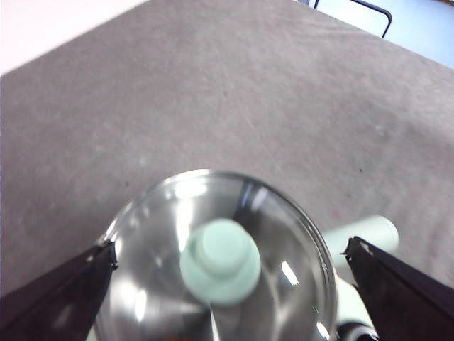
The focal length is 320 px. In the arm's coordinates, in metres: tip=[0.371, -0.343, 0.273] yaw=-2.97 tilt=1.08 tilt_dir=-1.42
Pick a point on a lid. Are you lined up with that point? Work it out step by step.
Lid: pixel (213, 263)
Going straight down, the gripper lands at: (227, 327)
Error right in the picture: about -0.009 m
Error up in the picture: about 0.021 m
Picture right, in the arm's axes = (cos(yaw), sin(yaw)) = (cos(-2.97), sin(-2.97)) = (-0.985, -0.171)
Picture up, in the arm's axes = (-sin(yaw), cos(yaw)) = (0.171, -0.985)
Move = error right * picture right + error up * picture up = -0.009 * (-0.985, -0.171) + 0.021 * (0.171, -0.985) = (0.012, -0.019) m
Target = tip + move = (0.371, -0.343) + (0.012, -0.019) = (0.383, -0.362) m
Length of the move = sqrt(0.012^2 + (-0.019)^2) = 0.022 m
Lined up (within 0.02 m)? 0.022 >= 0.02, so no
